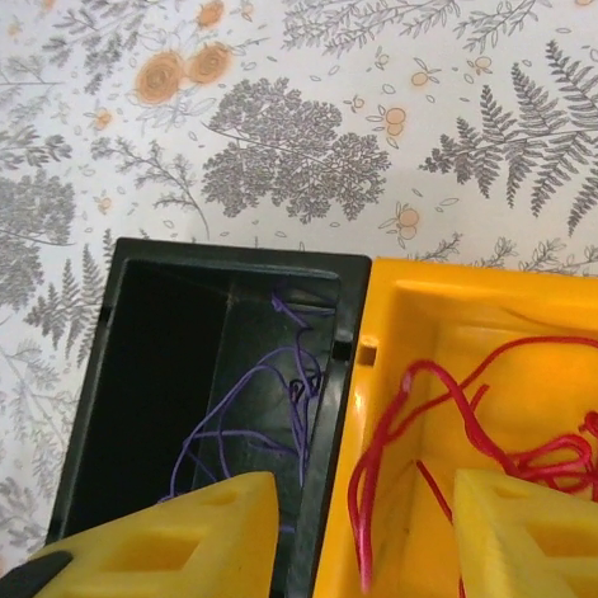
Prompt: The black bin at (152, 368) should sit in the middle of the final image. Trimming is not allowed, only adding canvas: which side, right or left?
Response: left

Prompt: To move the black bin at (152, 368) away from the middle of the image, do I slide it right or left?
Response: left

